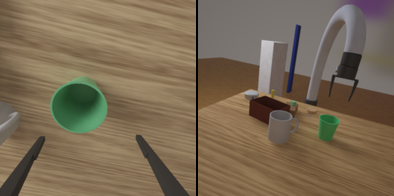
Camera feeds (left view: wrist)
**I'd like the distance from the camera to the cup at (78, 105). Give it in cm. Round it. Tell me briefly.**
The estimated depth of the cup at (78, 105) from the camera is 28 cm.

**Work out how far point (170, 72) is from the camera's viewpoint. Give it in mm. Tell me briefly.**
The distance between the lens and point (170, 72) is 281 mm.

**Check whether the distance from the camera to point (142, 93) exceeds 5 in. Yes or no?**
yes

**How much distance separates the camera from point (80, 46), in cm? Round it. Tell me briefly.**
Seen from the camera, point (80, 46) lies at a depth of 26 cm.

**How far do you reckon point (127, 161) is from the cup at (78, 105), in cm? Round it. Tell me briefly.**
Going straight from point (127, 161) to the cup at (78, 105) covers 21 cm.

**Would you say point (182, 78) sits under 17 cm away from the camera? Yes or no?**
no

